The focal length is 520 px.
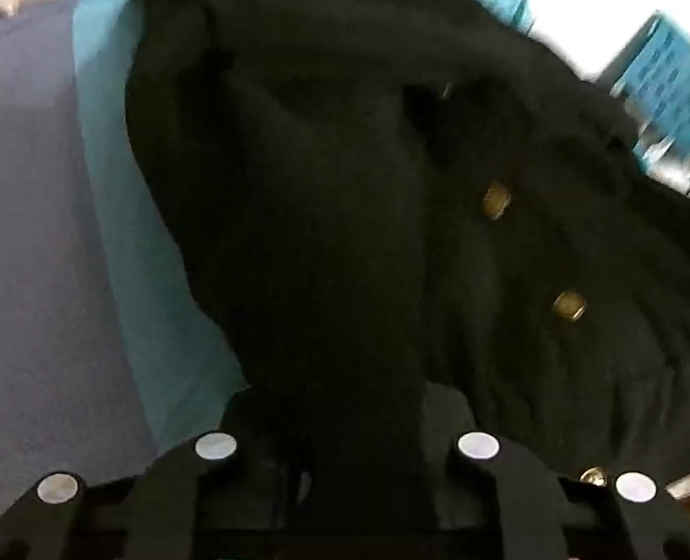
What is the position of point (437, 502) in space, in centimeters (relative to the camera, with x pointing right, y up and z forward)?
(1.4, -3.4, 7.4)

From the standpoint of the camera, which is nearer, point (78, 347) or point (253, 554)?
point (253, 554)

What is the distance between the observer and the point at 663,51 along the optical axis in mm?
776

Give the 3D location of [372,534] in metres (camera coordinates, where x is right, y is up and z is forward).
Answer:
(0.004, -0.037, 0.069)

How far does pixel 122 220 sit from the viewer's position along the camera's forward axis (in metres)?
0.18

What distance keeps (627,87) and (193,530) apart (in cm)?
105.8

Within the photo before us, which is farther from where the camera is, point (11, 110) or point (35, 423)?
point (11, 110)

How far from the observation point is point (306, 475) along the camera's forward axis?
0.272 ft

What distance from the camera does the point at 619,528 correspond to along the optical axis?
6.4cm

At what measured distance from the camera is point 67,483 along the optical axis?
71 millimetres

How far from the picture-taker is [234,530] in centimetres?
6.9

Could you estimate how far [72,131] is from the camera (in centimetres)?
18.8

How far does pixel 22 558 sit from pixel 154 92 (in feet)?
0.55

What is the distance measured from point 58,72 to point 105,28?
0.04 metres

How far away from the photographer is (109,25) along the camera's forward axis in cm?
22.6

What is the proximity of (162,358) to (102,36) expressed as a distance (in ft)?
0.56

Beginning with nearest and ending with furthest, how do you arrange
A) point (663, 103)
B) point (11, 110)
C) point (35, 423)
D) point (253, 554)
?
point (253, 554)
point (35, 423)
point (11, 110)
point (663, 103)

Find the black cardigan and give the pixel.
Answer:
(341,177)
